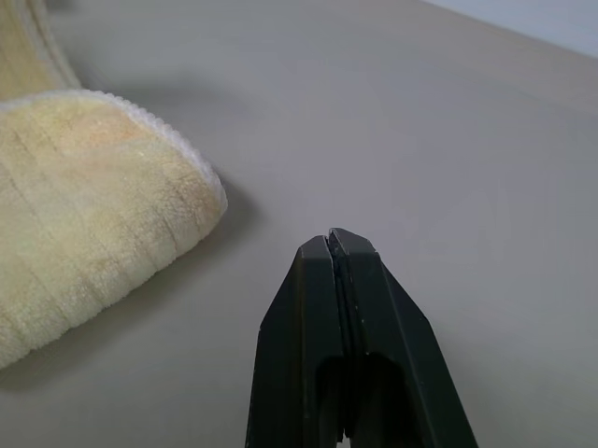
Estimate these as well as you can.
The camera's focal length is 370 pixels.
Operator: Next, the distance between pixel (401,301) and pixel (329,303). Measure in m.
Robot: Roughly 0.013 m
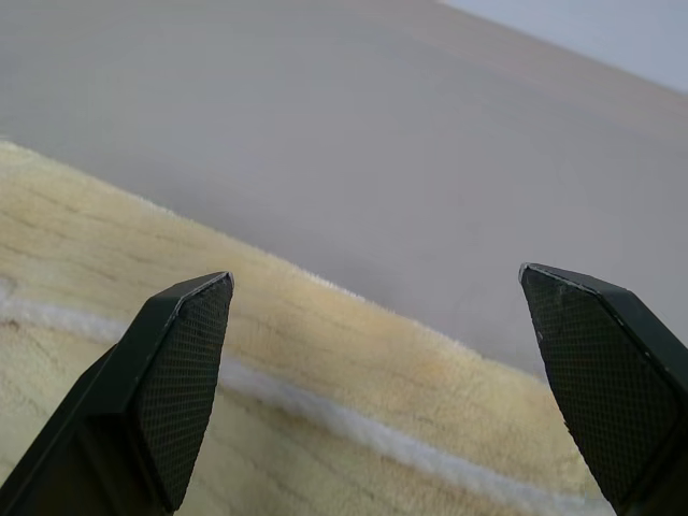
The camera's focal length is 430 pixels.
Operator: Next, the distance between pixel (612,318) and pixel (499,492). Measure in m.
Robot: Roughly 0.078 m
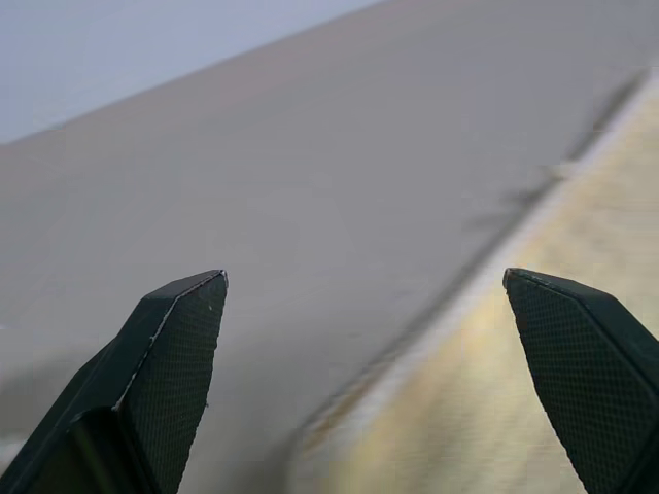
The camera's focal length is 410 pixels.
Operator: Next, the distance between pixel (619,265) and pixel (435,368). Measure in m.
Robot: Roughly 0.101 m
